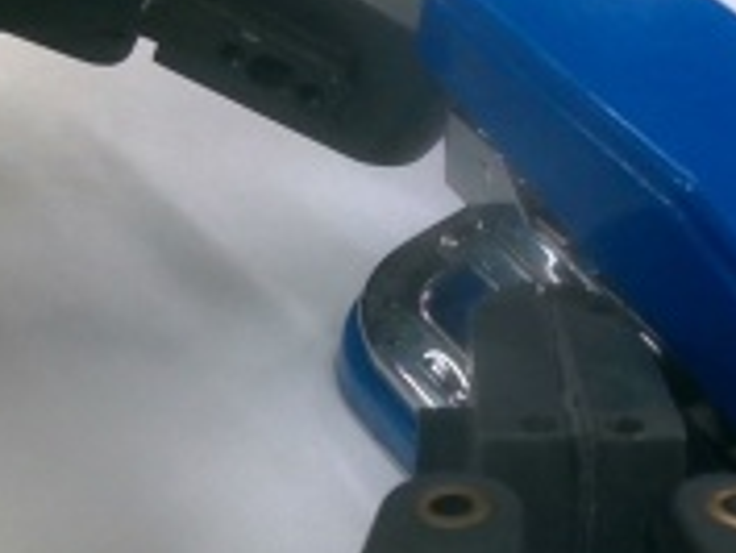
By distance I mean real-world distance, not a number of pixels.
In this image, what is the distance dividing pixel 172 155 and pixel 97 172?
1.4 cm

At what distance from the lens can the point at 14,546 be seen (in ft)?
0.417

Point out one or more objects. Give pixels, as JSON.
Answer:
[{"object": "metal plate", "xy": [463, 297]}]

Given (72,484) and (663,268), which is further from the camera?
(72,484)

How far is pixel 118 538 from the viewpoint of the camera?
12.6 centimetres

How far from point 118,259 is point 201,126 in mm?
35

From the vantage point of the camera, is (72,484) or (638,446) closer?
(638,446)

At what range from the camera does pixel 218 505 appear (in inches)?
5.01

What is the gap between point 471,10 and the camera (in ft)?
0.296

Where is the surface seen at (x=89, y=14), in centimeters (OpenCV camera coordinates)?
(-3.0, -2.8, 10.2)

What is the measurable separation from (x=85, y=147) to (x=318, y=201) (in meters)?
0.050

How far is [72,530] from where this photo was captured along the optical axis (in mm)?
127

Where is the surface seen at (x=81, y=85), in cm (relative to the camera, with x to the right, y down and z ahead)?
(-5.8, -3.9, 19.5)

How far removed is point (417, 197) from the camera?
6.40 inches

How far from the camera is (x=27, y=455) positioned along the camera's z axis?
0.447ft

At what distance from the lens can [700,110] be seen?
3.13 inches

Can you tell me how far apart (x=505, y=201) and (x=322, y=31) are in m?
0.031

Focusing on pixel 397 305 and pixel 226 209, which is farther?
pixel 226 209
